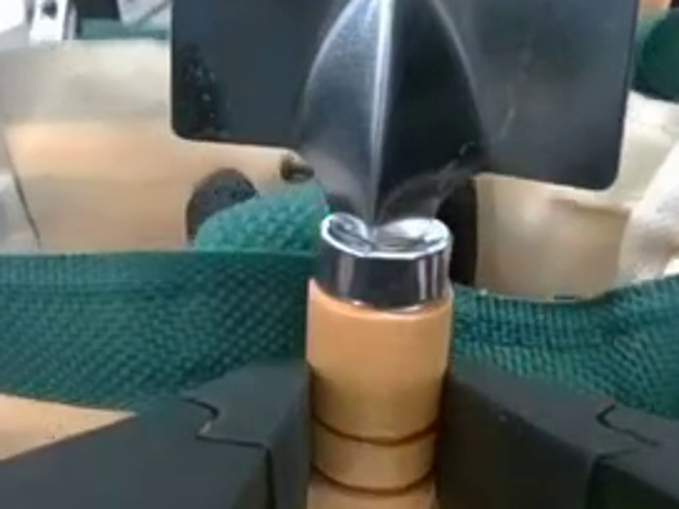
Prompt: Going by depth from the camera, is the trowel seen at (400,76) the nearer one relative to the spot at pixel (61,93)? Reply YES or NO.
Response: YES.

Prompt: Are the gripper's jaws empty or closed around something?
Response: Closed around something

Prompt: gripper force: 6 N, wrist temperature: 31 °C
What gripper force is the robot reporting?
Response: 6 N

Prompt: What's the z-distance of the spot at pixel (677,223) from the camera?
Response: About 145 millimeters.

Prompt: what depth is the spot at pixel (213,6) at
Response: Close to 94 millimeters.

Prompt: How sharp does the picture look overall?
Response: Somewhat soft and blurry

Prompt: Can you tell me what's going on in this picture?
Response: A dark gripper is holding a tool by its light wooden handle, with a metal collar and a dark metal blade above it, in front of green textured fabric and a cluttered background.

